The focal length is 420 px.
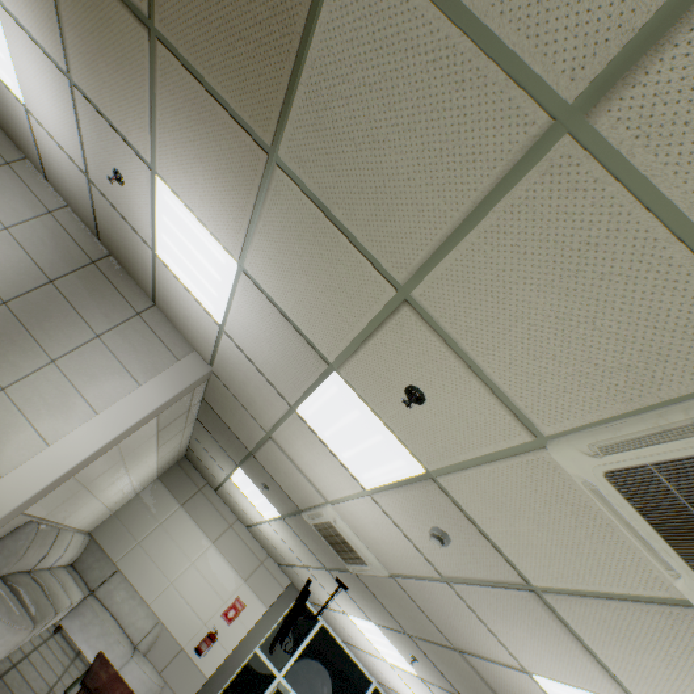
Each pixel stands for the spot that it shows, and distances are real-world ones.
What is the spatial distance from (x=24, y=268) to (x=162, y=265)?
5.72 feet

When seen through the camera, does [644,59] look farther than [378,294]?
No

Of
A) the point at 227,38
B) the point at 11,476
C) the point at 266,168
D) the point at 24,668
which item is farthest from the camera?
the point at 24,668

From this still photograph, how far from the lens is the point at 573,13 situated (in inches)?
47.4

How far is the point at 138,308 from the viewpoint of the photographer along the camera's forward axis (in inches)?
183

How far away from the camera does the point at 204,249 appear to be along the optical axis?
3252 millimetres

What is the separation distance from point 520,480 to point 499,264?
4.22ft

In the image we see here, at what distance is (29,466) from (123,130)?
9.86 feet

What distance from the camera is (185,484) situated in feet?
28.1

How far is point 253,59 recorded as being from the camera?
6.41 ft

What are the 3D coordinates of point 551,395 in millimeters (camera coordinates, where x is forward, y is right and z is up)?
(1932, 901, -219)

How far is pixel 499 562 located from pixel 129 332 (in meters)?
4.13

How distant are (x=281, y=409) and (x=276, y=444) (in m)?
0.82

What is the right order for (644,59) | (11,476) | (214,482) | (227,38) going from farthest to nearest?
1. (214,482)
2. (11,476)
3. (227,38)
4. (644,59)

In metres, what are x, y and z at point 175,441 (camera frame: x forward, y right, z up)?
(6.66, -2.83, -1.55)

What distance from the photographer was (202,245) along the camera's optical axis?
3.23 meters

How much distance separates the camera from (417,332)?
2246mm

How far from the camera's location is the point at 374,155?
1.83 m

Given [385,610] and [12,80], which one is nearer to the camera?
[12,80]

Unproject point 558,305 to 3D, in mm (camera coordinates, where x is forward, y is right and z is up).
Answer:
(1683, 806, 159)

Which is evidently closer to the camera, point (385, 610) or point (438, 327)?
point (438, 327)

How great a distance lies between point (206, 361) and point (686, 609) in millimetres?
4223

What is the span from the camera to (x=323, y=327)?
109 inches
